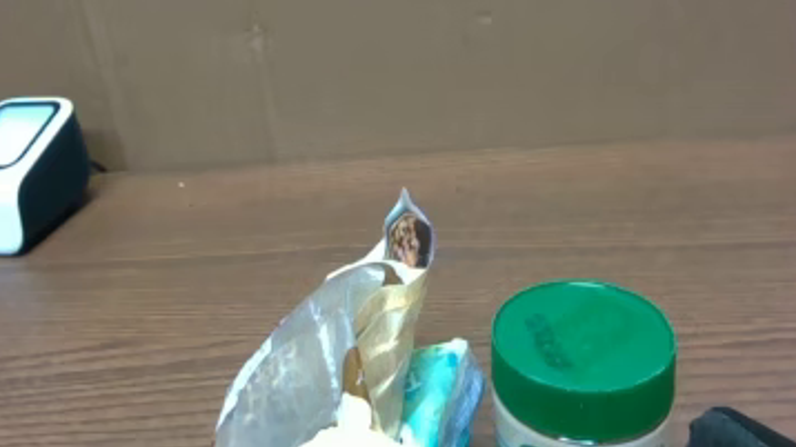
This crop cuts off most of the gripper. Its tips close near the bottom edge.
To center the gripper on the jar seen at 583,336, go left or right? Answer in a sentence.

With the gripper as reference, the jar seen at 583,336 sits to the right.

Report the distance the jar seen at 583,336 lies ahead of the fingertips along the gripper's heading. In inches, please. Answer in a sentence.

The approach-axis offset between the TCP and the jar seen at 583,336 is 5.7 inches.

